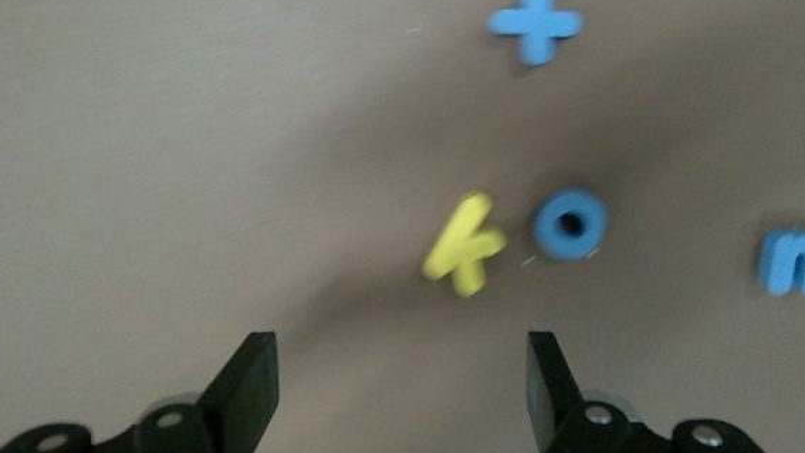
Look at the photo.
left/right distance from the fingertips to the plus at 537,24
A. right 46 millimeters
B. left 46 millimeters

A. right 46 millimeters

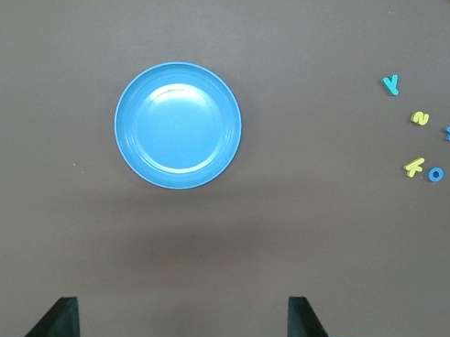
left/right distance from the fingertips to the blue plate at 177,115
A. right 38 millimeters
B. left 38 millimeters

B. left 38 millimeters

